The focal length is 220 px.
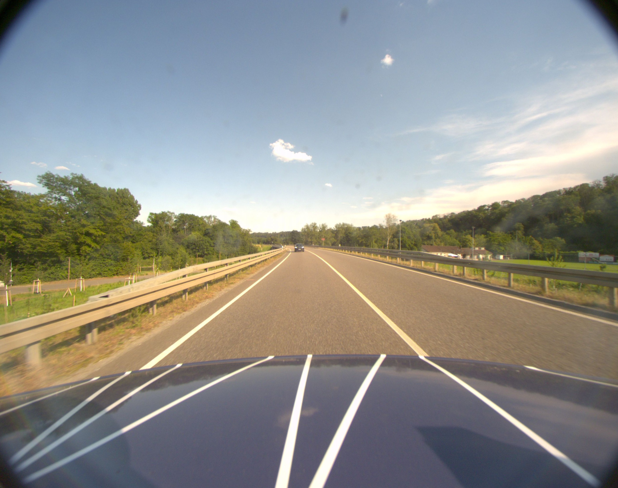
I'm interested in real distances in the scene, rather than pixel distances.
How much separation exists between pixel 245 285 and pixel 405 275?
7.12m

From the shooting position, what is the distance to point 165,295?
16.6 feet

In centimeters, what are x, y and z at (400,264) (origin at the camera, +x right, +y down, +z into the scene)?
(605, 121, 1458)

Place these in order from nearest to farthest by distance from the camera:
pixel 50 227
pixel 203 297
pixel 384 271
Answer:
pixel 203 297
pixel 384 271
pixel 50 227

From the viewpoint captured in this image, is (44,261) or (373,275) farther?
(44,261)

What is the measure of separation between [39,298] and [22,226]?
694 inches

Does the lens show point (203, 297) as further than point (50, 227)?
No

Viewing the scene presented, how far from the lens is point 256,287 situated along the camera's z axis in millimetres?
8411

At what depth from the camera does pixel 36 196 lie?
36.0 m

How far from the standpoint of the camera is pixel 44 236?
38.9 m

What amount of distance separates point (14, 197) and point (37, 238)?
261 inches

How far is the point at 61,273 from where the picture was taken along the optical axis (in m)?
37.4

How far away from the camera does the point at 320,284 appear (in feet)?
28.7

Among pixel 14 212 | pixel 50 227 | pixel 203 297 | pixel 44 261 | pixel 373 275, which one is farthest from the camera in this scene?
pixel 50 227

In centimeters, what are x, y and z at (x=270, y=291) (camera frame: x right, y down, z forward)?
(-142, 162, 778)

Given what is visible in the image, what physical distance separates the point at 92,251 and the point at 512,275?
55.2 m

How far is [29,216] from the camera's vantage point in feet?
109

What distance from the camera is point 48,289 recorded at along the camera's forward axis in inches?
1270

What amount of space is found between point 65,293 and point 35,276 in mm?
16285

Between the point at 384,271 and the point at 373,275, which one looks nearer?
the point at 373,275

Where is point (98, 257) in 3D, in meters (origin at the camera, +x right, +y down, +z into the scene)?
(-40.25, 2.14, 41.17)

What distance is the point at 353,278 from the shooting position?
9.66 metres

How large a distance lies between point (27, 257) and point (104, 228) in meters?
11.0
